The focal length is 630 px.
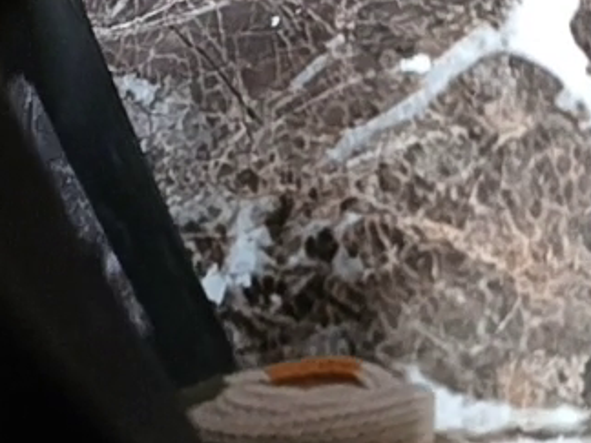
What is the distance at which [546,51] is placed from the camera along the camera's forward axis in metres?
0.098

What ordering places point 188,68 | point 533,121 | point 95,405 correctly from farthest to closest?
point 188,68
point 533,121
point 95,405

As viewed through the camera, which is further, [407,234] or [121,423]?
[407,234]

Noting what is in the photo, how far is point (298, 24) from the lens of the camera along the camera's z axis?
0.385ft

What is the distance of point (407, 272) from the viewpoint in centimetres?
10.1

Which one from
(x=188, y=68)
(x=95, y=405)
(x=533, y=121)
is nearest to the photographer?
(x=95, y=405)

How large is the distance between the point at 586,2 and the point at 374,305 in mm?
65

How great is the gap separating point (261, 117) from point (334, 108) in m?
0.014

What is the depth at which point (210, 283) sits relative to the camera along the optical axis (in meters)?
0.116

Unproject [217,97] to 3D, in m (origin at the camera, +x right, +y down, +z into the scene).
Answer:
(-0.015, -0.025, 0.122)

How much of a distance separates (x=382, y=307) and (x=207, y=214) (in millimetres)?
38

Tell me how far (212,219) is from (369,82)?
3.8cm

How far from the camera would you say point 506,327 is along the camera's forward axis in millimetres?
94

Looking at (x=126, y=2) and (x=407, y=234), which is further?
(x=126, y=2)

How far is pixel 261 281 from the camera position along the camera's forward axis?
4.39 inches

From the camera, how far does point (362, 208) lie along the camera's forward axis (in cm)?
10.6

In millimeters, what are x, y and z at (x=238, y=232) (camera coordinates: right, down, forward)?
(-11, 2, 115)

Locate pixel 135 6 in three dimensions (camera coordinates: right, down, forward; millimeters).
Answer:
(-36, -50, 135)

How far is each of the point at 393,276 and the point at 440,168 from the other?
0.020 meters

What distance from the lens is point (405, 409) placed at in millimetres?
71

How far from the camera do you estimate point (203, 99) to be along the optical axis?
0.123 meters

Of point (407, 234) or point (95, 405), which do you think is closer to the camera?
point (95, 405)
